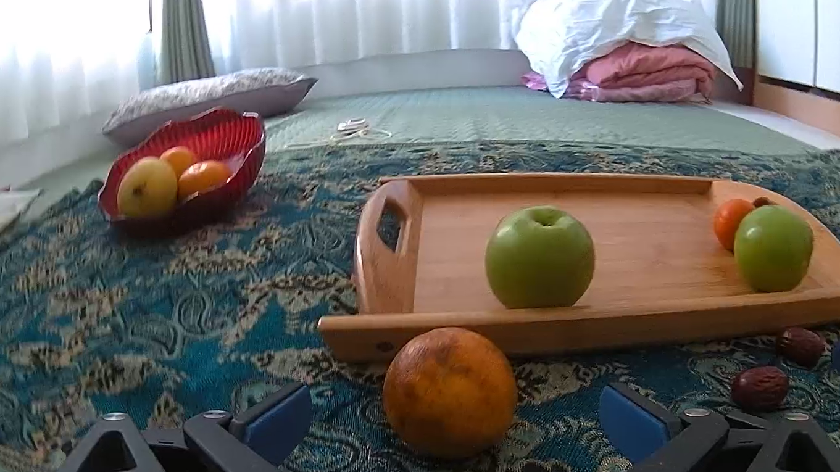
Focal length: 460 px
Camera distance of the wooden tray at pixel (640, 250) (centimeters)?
Roughly 32.2 cm from the viewpoint.
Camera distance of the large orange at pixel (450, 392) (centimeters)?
Roughly 15.9 cm from the viewpoint.
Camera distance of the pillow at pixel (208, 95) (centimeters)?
Roughly 112.8 cm from the viewpoint.
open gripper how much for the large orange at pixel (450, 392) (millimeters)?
Around 50 mm, I'd say.
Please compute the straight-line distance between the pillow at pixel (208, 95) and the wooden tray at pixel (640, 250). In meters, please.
Close to 1.281 m.
